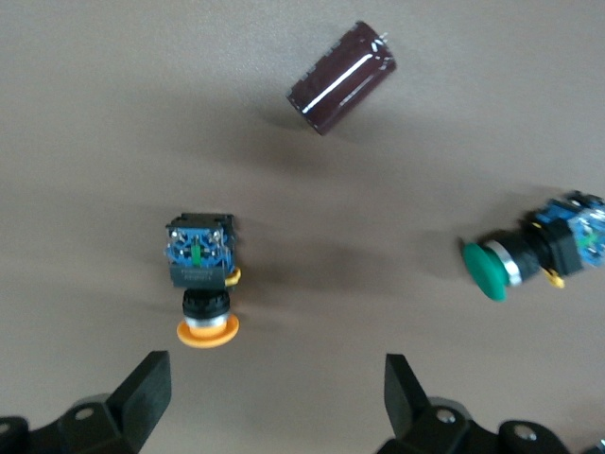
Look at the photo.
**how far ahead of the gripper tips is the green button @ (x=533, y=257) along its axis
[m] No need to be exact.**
0.05 m.

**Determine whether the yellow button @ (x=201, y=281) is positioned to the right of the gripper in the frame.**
No.

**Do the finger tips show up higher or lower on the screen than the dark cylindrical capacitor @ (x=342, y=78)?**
Lower.

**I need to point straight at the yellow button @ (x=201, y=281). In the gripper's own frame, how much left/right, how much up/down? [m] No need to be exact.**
Left 0.05 m, up 0.02 m.

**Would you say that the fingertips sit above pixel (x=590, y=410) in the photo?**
Yes.

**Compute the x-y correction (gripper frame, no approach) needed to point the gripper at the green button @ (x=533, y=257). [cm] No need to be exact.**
Right 14 cm, up 4 cm.

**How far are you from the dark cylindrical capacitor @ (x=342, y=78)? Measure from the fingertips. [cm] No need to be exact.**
14 cm.

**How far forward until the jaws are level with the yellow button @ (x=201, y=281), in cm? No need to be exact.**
5 cm.

